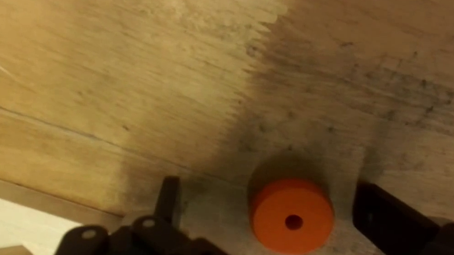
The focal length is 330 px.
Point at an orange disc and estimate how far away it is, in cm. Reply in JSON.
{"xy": [290, 216], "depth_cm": 15.1}
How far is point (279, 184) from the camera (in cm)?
14.7
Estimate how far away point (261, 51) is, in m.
0.134
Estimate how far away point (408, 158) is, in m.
0.145
